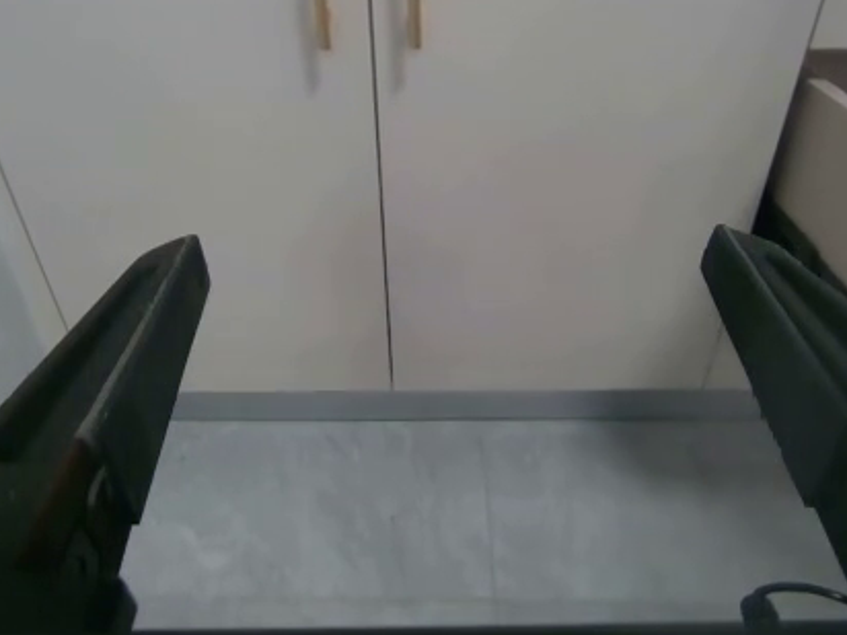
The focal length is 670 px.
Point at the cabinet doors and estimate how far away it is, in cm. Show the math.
Location: (576, 132)
Endpoints: (381, 147), (774, 147)
Apparent size = 774 - 381 = 393 px
Physical size ≈ 40.4 cm
Depth = focal length · physical size / apparent size = 670 · 40.4 / 393 = 68.9 cm
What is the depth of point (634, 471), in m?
0.919
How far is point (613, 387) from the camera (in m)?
0.890
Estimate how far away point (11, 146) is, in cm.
67.4
